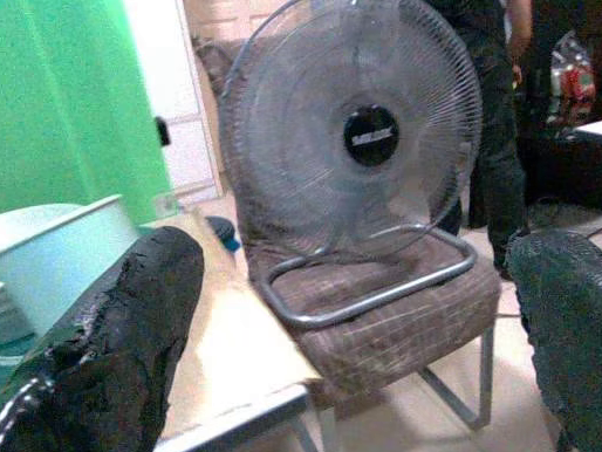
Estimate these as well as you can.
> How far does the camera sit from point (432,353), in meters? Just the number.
0.813
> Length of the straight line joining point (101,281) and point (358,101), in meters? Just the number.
0.653
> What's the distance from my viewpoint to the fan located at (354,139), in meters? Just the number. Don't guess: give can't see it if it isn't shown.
0.698
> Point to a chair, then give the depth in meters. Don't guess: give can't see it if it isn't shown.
(389,314), 0.775 metres
